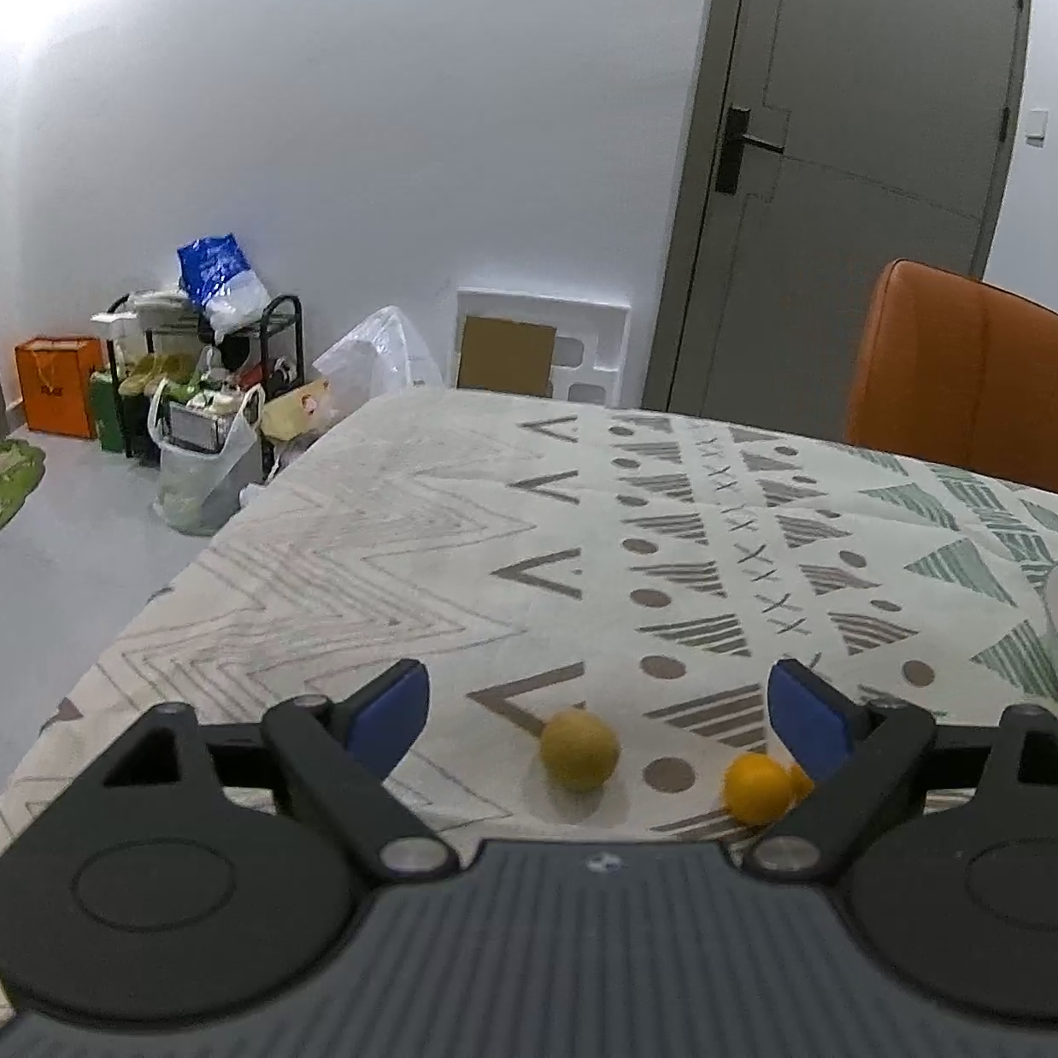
The camera is separated from the orange chair by 715 millimeters.
To grasp the yellow-green fruit, the gripper must open about 27 millimeters.
In this image, the depth of the yellow-green fruit is roughly 195 millimeters.
Comparing how far the rack and the small orange are from the camera, the farther is the rack.
